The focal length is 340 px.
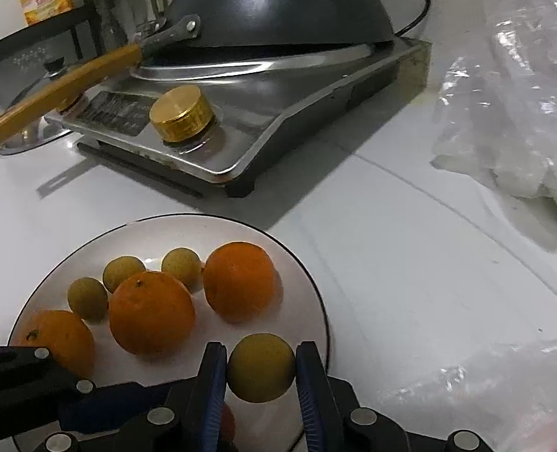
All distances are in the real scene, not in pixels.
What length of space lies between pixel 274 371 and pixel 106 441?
0.060m

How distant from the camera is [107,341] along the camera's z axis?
0.171m

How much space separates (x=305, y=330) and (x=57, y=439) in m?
0.118

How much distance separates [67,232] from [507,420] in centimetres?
34.4

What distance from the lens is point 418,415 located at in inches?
5.18

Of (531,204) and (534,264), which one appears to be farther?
(531,204)

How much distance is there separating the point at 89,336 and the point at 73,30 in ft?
3.668

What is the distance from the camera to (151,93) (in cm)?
27.5

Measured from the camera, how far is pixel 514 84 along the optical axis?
180 mm

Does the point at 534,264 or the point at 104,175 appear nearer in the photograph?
the point at 534,264

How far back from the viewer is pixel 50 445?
0.054m

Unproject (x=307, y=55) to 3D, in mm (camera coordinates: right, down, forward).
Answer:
(27, -154, 281)

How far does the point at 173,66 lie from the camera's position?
29.0 centimetres

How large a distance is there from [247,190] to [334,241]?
85 millimetres

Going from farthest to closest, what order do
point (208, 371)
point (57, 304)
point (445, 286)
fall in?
1. point (445, 286)
2. point (57, 304)
3. point (208, 371)

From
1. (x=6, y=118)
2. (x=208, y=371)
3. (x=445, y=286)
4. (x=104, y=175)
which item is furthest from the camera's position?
(x=104, y=175)

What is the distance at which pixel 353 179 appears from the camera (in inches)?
11.45

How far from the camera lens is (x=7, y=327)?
0.185 meters

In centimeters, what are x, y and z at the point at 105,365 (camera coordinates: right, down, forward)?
(-9.5, 7.5, 16.0)

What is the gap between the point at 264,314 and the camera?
0.177m

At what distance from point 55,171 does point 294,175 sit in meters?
0.292

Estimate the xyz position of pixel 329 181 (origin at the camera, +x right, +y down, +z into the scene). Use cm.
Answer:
(4.3, -3.8, 28.8)

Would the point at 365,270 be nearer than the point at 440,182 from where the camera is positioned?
Yes
